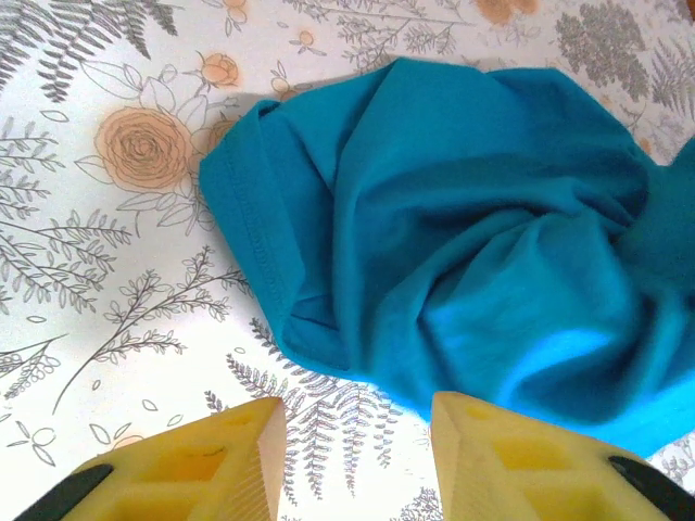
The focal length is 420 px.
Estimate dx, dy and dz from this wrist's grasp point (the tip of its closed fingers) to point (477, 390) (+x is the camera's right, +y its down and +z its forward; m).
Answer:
(0.048, 0.016, 0.072)

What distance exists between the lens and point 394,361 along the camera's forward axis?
18.6cm

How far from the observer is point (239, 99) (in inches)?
8.51

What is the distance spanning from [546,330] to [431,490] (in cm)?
13.0

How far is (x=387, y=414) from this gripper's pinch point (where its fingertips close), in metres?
0.143

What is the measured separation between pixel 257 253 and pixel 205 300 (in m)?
0.033

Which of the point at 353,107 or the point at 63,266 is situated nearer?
the point at 63,266

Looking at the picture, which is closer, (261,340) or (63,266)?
(63,266)

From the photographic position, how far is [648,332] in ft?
0.502

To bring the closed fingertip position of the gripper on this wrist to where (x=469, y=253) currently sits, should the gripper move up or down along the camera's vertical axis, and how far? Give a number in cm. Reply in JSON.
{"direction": "up", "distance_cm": 3.8}

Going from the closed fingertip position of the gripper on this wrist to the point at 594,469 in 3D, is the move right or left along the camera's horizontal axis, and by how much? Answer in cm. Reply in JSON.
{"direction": "right", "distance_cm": 3.3}

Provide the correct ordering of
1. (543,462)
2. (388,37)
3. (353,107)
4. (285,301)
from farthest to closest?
(388,37) → (353,107) → (285,301) → (543,462)

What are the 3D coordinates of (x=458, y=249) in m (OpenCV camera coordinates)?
(0.049, -0.006, 0.193)

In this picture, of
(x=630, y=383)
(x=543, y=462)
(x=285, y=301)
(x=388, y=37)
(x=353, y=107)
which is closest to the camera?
(x=543, y=462)

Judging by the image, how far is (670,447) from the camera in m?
0.347

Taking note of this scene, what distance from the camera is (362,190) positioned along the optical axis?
0.206 m

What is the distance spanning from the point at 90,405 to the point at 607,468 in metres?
0.177

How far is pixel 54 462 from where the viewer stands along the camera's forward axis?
15.7cm

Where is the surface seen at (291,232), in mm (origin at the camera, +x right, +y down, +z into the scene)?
(-27, -13, 192)

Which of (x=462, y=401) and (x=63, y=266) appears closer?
(x=462, y=401)

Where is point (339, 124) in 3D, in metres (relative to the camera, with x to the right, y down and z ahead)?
(-0.006, -0.072, 0.221)

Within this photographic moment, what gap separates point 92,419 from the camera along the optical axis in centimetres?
16.5

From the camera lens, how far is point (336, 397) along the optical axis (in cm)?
21.5

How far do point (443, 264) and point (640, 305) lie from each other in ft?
0.251

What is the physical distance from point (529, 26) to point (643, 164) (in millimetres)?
175

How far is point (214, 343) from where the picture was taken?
19.1 cm
